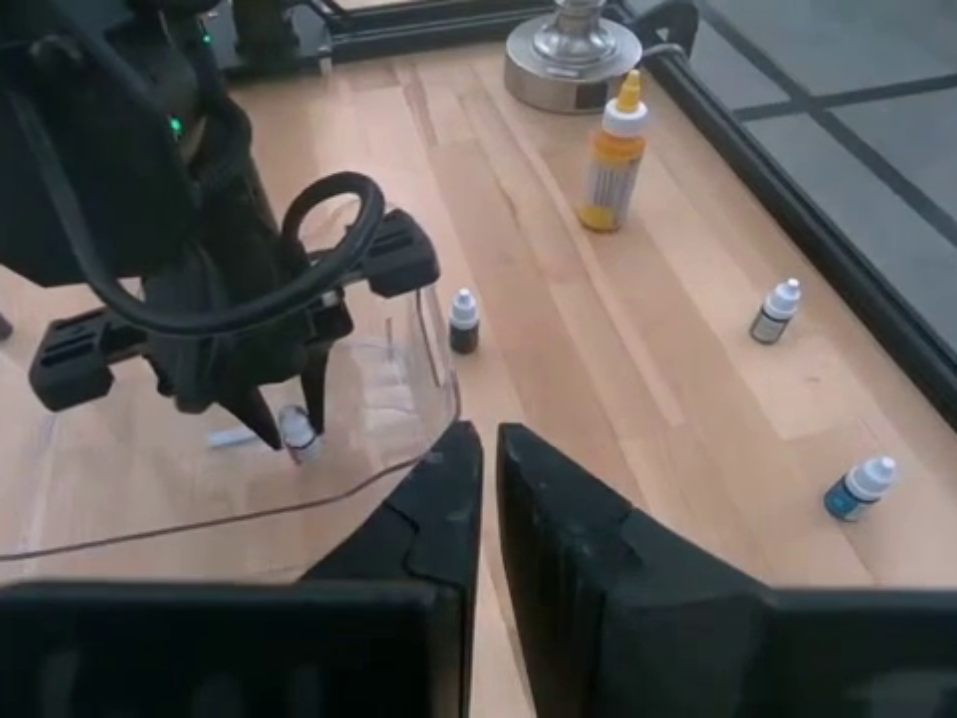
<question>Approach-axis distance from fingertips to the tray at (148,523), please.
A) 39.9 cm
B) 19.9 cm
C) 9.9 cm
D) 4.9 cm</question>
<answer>B)</answer>
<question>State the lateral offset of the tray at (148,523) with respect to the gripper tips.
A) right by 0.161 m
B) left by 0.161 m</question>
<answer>B)</answer>
